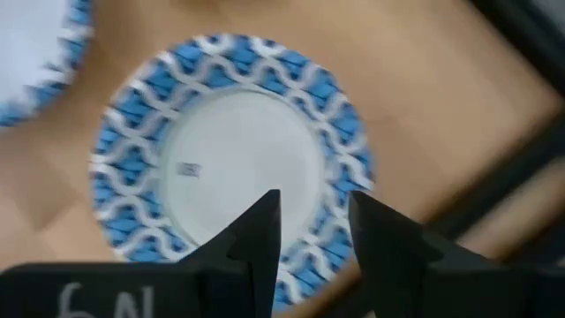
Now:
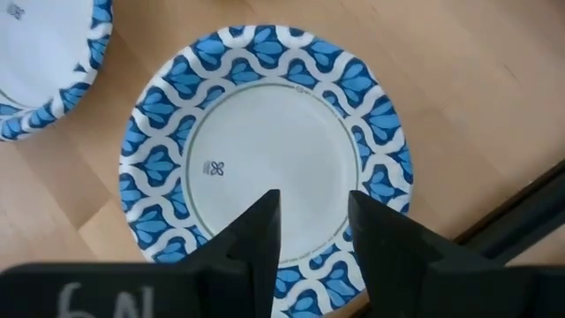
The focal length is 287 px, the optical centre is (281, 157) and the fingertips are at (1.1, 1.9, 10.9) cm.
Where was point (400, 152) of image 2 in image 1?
[362, 152]
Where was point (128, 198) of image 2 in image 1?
[101, 197]
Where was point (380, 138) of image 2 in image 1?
[345, 140]
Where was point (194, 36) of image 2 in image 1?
[170, 43]
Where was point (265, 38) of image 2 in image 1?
[240, 47]
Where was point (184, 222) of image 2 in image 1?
[157, 221]
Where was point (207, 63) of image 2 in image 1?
[184, 67]
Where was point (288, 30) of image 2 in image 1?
[261, 40]
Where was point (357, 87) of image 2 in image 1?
[323, 94]
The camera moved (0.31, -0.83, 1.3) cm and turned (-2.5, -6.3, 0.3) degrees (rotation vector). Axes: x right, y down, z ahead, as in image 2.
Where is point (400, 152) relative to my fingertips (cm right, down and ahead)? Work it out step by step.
Same point in image 1: (362, 152)
Lens distortion: small
With the camera's turn undone = (362, 152) rotated by (2.5, 6.3, -0.3) degrees = (397, 138)
Parallax in y = 138 - 152 = -14 px
Pixels from centre = 138 - 157 = -19 px
Depth = (focal length * move down - pixels from centre * move ahead) / parallax = (287 * (-0.83) - (-19) * 1.3) / (-14) = (-238.21 - (-24.7)) / (-14) = -213.51 / (-14) = 15.3 cm
Right of the camera = (x - centre x) * depth / focal length = (400 - 281) * 15.3 / 287 = 6.3 cm
Down from the camera = (y - centre y) * depth / focal length = (152 - 157) * 15.3 / 287 = -0.3 cm
Offset = (right, down, depth) - fingertips = (6.3, -0.3, 15.3) - (1.1, 1.9, 10.9) = (5.2, -2.2, 4.4) cm
Between the fingers? no
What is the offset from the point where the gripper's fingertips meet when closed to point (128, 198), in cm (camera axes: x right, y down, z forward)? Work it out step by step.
Same point in image 1: (101, 197)
Lens distortion: small
With the camera's turn undone = (101, 197) rotated by (2.5, 6.3, -0.3) degrees = (143, 183)
Parallax in x = 143 - 128 = 15 px
Pixels from centre = 143 - 281 = -138 px
Depth = (focal length * move right - pixels from centre * move ahead) / parallax = (287 * 0.31 - (-138) * 1.3) / 15 = (88.97 - (-179.4)) / 15 = 268.37 / 15 = 17.9 cm
Right of the camera = (x - centre x) * depth / focal length = (128 - 281) * 17.9 / 287 = -9.5 cm
Down from the camera = (y - centre y) * depth / focal length = (198 - 157) * 17.9 / 287 = 2.6 cm
Offset = (right, down, depth) - fingertips = (-9.5, 2.6, 17.9) - (1.1, 1.9, 10.9) = (-10.6, 0.7, 7.0) cm
Between the fingers? no
